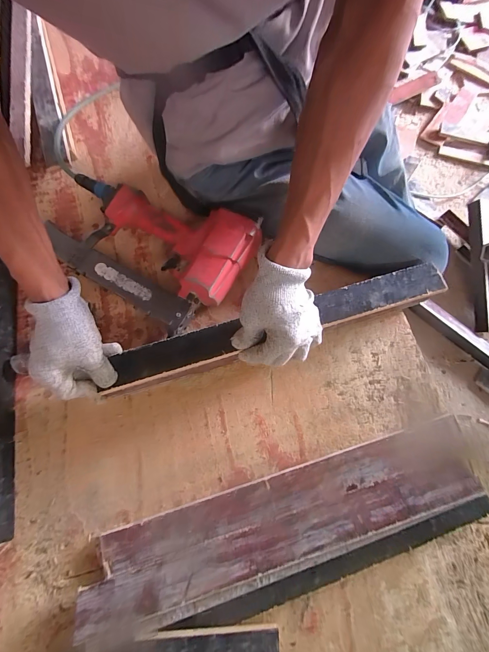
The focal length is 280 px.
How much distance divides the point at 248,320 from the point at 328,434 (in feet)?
0.70

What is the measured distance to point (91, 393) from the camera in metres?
0.37

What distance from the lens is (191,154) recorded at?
387 mm

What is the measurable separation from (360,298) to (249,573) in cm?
37.3

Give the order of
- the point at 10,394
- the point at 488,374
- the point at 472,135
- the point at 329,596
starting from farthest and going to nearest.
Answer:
1. the point at 472,135
2. the point at 488,374
3. the point at 10,394
4. the point at 329,596

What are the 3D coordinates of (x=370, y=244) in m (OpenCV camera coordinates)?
(0.194, -0.125, 0.438)

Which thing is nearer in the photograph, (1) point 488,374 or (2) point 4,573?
(2) point 4,573

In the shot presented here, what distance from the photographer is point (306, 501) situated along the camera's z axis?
1.208ft

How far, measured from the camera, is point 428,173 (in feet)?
4.48

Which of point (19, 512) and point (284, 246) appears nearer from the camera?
point (284, 246)

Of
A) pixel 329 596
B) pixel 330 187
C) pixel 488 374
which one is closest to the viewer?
pixel 330 187

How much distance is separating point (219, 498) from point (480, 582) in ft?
1.16

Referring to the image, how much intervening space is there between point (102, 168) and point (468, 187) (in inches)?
61.85

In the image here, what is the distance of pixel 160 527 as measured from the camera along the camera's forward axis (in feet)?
1.22

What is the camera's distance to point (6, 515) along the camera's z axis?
375 millimetres

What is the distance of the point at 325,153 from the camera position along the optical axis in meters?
0.28

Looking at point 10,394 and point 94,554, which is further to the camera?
point 10,394

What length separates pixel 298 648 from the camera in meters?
0.34

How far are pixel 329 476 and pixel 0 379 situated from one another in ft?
1.60

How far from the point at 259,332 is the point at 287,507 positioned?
0.749ft

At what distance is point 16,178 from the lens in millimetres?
298

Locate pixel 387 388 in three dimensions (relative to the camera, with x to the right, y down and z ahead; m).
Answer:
(0.218, 0.096, 0.433)

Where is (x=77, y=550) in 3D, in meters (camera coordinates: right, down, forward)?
(-0.221, 0.298, 0.377)
